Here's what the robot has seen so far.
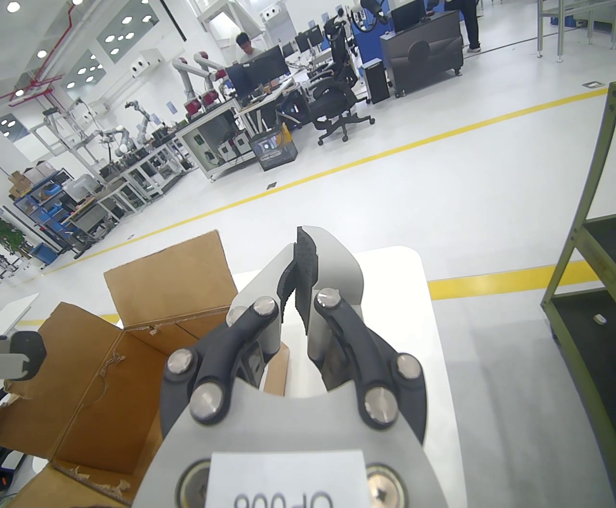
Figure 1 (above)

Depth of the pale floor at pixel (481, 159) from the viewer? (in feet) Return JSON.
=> {"answer_ft": 4.7}
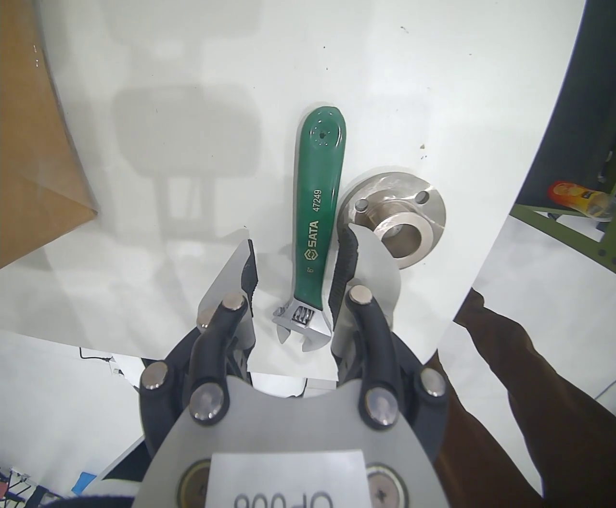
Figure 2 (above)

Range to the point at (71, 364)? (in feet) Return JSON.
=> {"answer_ft": 4.2}
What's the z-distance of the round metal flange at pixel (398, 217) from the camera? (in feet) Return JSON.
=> {"answer_ft": 0.3}
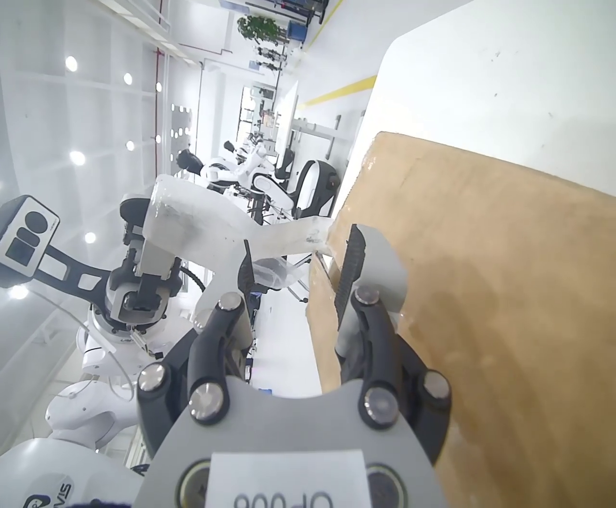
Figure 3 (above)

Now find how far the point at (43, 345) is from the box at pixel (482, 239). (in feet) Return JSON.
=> {"answer_ft": 19.7}
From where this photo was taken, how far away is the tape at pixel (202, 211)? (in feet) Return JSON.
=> {"answer_ft": 0.5}
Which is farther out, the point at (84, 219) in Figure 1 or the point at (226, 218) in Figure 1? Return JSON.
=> {"answer": "point at (84, 219) in Figure 1"}
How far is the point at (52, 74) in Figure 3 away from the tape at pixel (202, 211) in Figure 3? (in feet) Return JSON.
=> {"answer_ft": 17.8}
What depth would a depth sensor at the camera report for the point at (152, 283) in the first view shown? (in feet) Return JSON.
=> {"answer_ft": 1.3}
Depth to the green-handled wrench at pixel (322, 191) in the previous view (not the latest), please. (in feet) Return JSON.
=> {"answer_ft": 0.4}
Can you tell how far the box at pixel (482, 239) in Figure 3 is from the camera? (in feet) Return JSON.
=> {"answer_ft": 0.3}
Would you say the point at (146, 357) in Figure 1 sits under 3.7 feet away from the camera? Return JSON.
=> {"answer": true}
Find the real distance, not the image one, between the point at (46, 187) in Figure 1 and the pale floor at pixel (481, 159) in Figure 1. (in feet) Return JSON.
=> {"answer_ft": 24.4}
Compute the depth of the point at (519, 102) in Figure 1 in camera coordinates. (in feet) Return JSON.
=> {"answer_ft": 5.5}
